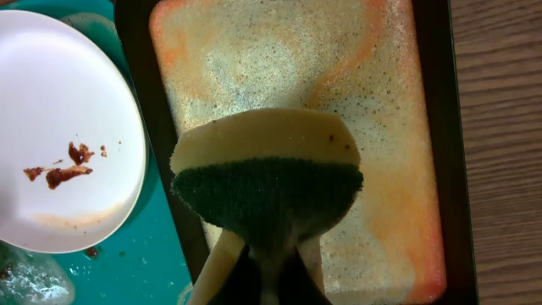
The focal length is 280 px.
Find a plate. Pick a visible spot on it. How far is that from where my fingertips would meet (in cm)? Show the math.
Where the fingertips would meet: at (267, 252), depth ≈ 9.5 cm
Plate: at (69, 104), depth ≈ 22.1 cm
Forward = object depth − fingertip depth = 22.1 − 9.5 = 12.6 cm
Right of the fingertips ≈ -16.2 cm
Down from the fingertips ≈ -7.3 cm
Total distance = √(forward² + right² + down²) = √(12.6² + (-16.2)² + (-7.3)²) = 21.8 cm
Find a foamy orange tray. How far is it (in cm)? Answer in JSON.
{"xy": [347, 58], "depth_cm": 18.7}
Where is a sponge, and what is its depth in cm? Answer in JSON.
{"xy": [268, 179], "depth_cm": 7.7}
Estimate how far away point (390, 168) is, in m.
0.197
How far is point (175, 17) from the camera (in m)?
0.192
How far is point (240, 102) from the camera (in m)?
0.200
